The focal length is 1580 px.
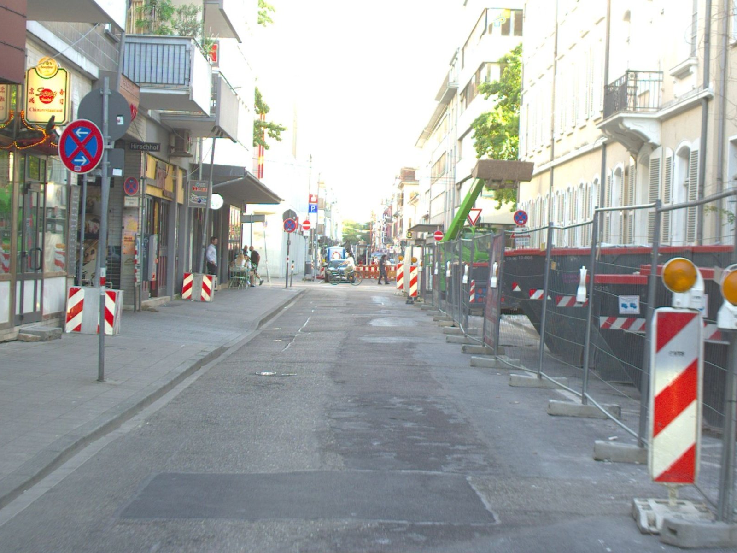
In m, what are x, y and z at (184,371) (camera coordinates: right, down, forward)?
(-2.45, 1.27, 21.11)

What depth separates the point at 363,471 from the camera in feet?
39.5

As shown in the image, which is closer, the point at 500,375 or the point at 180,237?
the point at 500,375

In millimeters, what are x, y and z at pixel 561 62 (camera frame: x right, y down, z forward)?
(7051, -7747, 57703)

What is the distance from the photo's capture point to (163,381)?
63.8ft

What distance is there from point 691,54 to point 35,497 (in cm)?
2608

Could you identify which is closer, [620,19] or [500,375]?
[500,375]

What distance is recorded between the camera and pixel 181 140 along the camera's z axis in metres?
39.5

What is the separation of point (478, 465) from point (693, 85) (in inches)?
907

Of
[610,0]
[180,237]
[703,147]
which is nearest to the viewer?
[703,147]

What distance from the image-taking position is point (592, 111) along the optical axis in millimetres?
48953

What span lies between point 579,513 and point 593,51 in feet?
134

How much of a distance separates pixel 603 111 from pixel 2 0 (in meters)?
33.0

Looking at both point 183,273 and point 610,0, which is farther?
point 610,0

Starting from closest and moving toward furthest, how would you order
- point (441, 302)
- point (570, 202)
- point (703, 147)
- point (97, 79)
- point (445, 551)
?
point (445, 551), point (97, 79), point (703, 147), point (441, 302), point (570, 202)

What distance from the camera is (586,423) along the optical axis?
15.6m

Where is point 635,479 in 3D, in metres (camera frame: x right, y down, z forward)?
(2.04, 1.54, 12.09)

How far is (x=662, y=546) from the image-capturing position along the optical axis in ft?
29.4

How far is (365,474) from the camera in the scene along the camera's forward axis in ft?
38.8

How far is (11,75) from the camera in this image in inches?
625

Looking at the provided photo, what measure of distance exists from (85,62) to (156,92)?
5615 mm

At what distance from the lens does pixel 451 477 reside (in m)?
11.8

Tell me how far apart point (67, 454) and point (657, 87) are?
28519 millimetres
